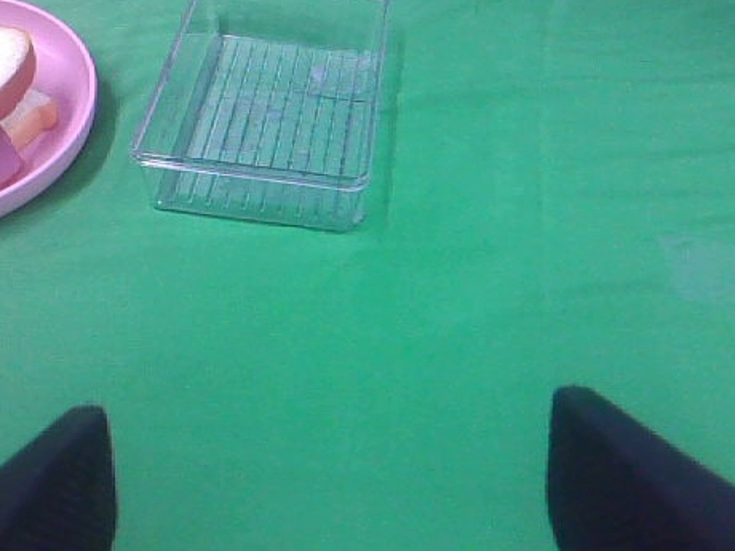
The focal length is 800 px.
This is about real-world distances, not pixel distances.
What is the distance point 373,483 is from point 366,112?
25.6 centimetres

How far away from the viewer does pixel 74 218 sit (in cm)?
45.3

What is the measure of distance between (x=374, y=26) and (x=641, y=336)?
0.294 m

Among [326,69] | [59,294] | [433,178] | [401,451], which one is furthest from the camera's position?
[326,69]

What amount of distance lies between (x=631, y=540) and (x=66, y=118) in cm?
47.3

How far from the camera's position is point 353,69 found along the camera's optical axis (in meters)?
0.557

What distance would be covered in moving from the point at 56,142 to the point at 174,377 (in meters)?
0.184

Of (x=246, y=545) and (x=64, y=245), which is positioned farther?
(x=64, y=245)

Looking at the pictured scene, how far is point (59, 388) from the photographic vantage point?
388 mm

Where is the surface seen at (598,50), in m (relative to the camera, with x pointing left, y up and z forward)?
(-0.169, 0.166, 0.595)

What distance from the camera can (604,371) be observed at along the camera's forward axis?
1.399 ft

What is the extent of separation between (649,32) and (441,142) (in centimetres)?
21.2

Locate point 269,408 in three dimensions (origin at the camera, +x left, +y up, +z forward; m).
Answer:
(0.048, -0.065, 0.394)

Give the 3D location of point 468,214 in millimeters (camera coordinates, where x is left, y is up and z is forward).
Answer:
(-61, 37, 485)

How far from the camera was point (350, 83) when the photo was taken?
0.547 metres

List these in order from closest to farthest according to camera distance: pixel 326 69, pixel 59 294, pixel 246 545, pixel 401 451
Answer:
pixel 246 545 → pixel 401 451 → pixel 59 294 → pixel 326 69

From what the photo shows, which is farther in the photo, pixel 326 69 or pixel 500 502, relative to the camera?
pixel 326 69

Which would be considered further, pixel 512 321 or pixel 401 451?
pixel 512 321

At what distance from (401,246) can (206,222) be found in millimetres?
115

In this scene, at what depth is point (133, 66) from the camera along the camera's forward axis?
53.7 centimetres

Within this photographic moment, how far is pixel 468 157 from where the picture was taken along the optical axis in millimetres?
515

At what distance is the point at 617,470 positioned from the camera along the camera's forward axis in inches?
3.88

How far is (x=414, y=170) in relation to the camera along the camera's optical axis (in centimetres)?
50.4
